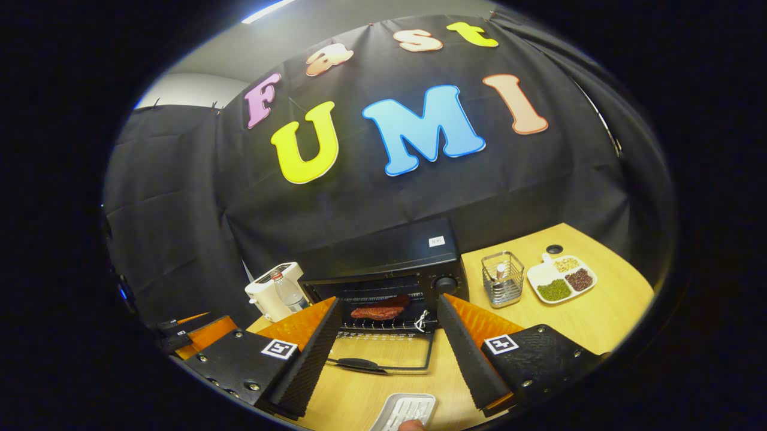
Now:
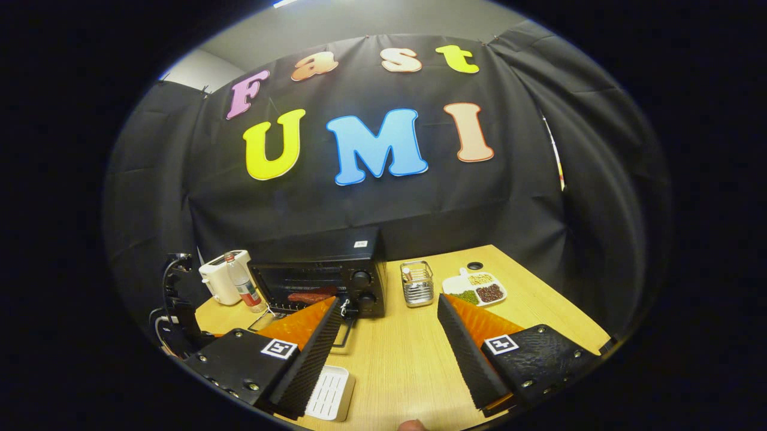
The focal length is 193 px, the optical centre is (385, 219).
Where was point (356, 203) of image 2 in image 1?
[413, 193]
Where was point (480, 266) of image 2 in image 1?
[560, 248]
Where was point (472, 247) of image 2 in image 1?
[545, 228]
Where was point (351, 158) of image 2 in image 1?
[399, 145]
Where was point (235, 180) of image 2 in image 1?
[273, 188]
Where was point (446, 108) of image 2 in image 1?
[485, 80]
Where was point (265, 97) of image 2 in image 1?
[283, 98]
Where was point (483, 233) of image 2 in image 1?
[554, 210]
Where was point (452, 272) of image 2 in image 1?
[534, 260]
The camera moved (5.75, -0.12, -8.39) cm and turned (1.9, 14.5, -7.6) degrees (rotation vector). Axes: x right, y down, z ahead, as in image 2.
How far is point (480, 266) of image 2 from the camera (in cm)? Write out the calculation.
Match in image 1: (560, 248)
Lens distortion: too large to triangulate
Depth ≈ 55.1 cm
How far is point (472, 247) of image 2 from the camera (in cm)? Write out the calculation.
Match in image 1: (545, 228)
Lens distortion: too large to triangulate
Depth ≈ 70.7 cm
